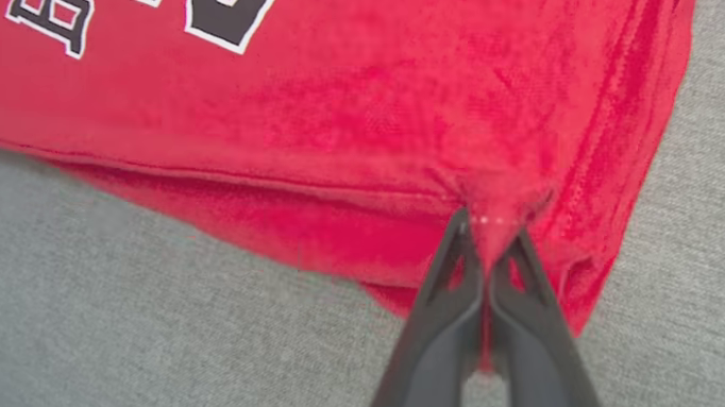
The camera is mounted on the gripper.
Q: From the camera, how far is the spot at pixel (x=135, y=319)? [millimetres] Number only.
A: 209
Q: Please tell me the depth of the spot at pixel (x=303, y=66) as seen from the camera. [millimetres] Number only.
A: 195
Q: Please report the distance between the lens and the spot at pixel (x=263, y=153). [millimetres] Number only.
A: 190
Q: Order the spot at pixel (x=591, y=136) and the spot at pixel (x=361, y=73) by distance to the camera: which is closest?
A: spot at pixel (x=591, y=136)
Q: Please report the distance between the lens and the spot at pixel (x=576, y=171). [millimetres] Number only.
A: 145
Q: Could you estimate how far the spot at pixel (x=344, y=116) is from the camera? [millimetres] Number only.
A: 182
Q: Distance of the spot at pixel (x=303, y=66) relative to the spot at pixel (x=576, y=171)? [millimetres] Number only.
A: 105
